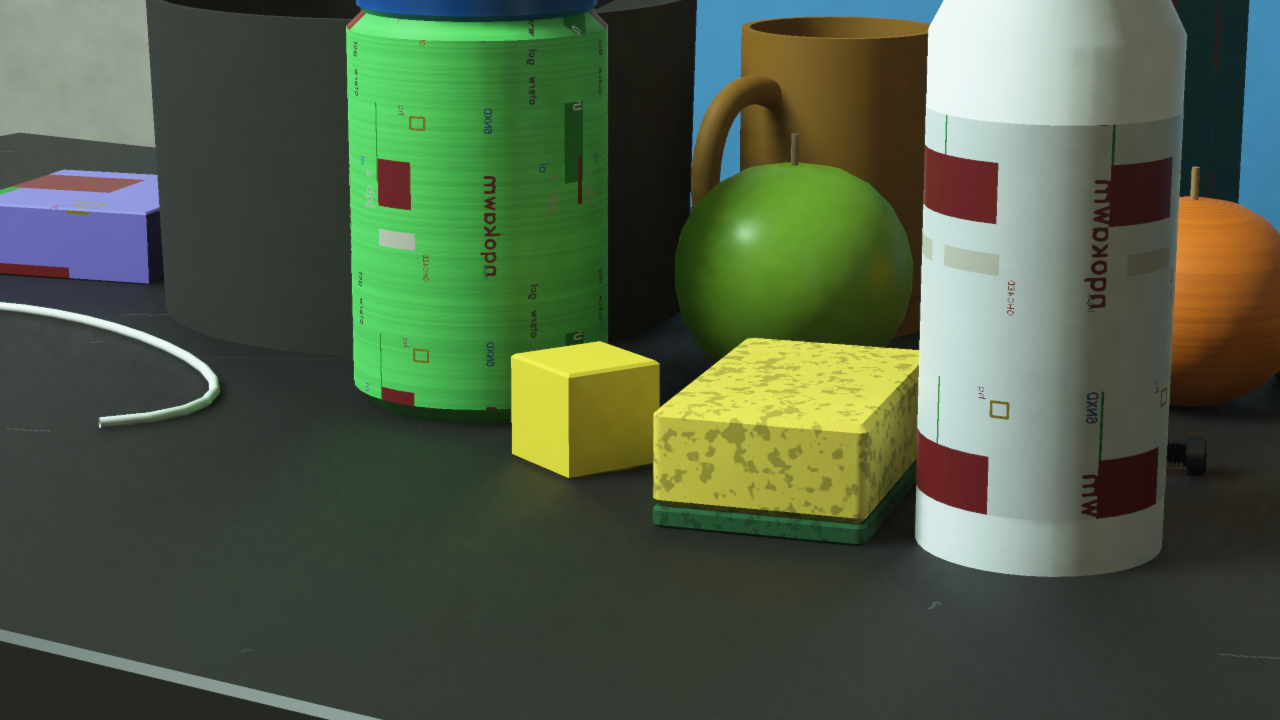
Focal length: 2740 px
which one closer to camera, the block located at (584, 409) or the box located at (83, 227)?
the block
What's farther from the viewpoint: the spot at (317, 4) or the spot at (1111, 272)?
the spot at (317, 4)
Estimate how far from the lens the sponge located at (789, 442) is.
72.3 centimetres
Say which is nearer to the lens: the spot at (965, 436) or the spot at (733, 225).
the spot at (965, 436)
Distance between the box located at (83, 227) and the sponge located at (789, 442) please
41.8 centimetres
